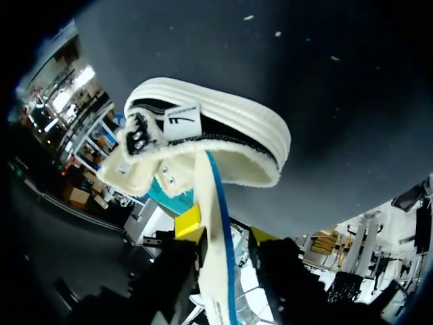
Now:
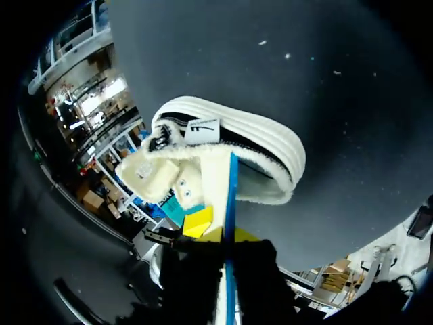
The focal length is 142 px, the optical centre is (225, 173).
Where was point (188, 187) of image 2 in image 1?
[171, 175]
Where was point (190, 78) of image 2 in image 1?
[161, 59]
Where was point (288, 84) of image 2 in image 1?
[276, 65]
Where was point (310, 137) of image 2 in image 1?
[297, 120]
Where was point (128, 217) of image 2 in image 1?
[115, 204]
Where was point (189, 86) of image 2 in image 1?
[161, 67]
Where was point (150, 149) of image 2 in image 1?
[129, 150]
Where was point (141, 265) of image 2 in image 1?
[137, 250]
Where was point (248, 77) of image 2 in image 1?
[228, 56]
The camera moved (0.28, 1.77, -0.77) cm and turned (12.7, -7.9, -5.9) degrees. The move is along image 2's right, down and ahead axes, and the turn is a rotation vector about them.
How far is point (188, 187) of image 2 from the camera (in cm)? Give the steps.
In image 1: (171, 175)
Lens distortion: small
Corrected for the turn = (171, 175) rotated by (-12.7, 7.9, 5.9) degrees = (190, 202)
Shift in y = 202 - 187 = 15 px
Pixels from centre = 202 - 173 = 29 px
Depth = (focal length * move down - pixels from centre * move ahead) / shift = (142 * 1.77 - 29 * (-0.77)) / 15 = (251.34 - (-22.33)) / 15 = 273.67 / 15 = 18.2 cm
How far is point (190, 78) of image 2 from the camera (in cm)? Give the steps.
In image 1: (161, 59)
Lens distortion: too large to triangulate
Estimated depth ≈ 15.4 cm
